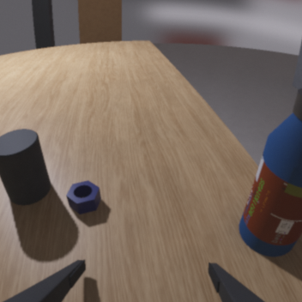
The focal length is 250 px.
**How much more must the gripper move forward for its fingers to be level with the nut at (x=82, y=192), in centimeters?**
5.9

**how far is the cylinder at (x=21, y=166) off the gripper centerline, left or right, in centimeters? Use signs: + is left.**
+10.3

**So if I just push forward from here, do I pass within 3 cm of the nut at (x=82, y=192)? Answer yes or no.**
no

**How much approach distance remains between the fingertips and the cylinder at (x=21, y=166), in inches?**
1.0

